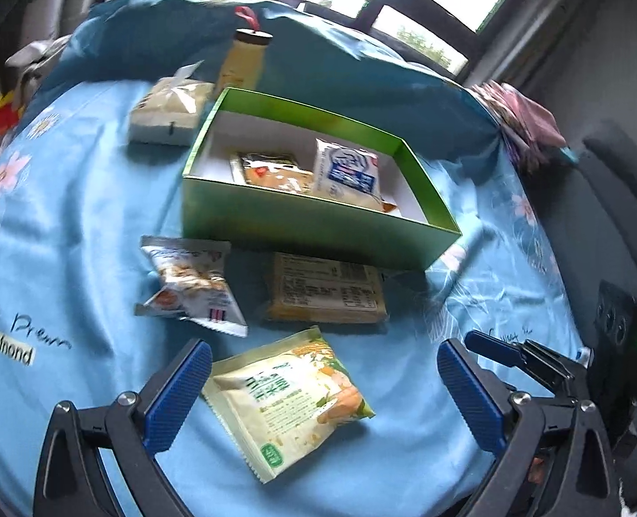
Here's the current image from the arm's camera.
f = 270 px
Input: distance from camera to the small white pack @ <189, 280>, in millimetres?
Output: 154 millimetres
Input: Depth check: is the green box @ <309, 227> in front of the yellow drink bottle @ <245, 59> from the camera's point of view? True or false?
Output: True
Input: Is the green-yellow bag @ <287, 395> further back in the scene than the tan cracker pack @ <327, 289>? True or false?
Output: False
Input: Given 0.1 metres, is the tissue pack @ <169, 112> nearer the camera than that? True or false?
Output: False
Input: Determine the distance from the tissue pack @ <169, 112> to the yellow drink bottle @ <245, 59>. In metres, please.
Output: 0.183 metres
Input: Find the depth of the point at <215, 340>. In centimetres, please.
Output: 17.4 centimetres
